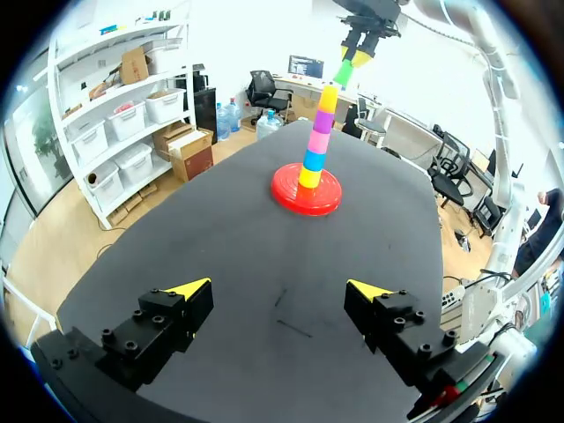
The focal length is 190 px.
Calculate the distance from point (296, 78) to point (374, 171).
Options: 10803 millimetres | 5059 millimetres | 2369 millimetres | 1109 millimetres
=> 2369 millimetres
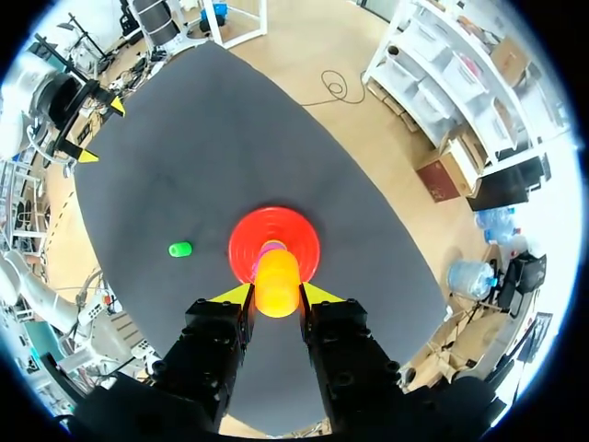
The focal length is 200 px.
Calculate the distance from point (250, 184) to point (277, 191).
Options: 117 millimetres | 56 millimetres
=> 56 millimetres
